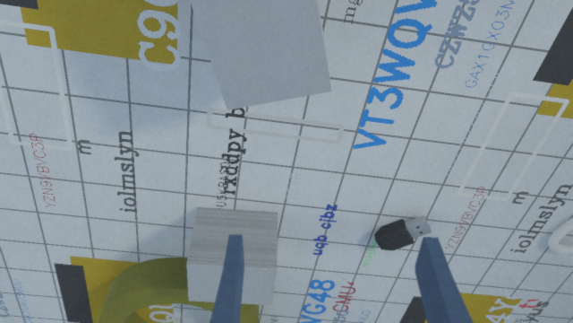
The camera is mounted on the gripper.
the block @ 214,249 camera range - 10 in.
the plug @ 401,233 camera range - 11 in.
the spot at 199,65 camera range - 9 in.
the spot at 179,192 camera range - 11 in.
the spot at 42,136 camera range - 10 in.
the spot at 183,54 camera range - 9 in.
